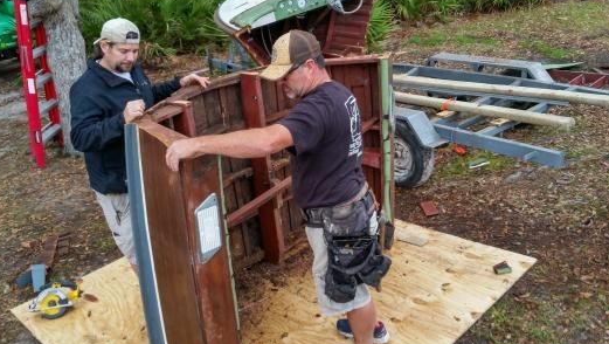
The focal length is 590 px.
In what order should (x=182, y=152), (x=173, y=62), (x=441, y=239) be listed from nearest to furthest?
(x=182, y=152) → (x=441, y=239) → (x=173, y=62)

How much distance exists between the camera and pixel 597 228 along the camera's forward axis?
5.24m

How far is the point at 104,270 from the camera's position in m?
5.08

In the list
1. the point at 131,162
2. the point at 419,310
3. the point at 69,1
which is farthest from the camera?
the point at 69,1

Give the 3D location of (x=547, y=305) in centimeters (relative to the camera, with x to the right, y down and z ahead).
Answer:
(179, 98, 436)

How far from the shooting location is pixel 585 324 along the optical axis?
4.15 m

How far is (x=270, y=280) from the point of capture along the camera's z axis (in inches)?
190

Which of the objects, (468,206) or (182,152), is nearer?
(182,152)

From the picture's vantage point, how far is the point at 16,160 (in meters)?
8.02

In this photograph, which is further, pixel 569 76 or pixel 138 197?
pixel 569 76

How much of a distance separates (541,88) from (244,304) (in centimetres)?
428

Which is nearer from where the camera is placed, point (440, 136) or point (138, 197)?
point (138, 197)

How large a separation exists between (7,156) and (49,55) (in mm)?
1761

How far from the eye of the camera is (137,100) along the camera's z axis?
12.0 feet

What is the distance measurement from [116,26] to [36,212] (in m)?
3.69

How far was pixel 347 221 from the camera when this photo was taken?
3.30 meters

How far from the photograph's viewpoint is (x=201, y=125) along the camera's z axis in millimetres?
4160

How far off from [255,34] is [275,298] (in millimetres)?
3773

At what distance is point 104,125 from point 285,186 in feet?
5.46

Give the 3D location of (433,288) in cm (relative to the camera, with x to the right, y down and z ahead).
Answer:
(100, 90, 458)

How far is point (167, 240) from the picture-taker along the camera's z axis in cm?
330

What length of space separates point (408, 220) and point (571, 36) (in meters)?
7.93

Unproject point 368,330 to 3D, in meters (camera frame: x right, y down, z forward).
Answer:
(0.39, 0.95, 3.56)
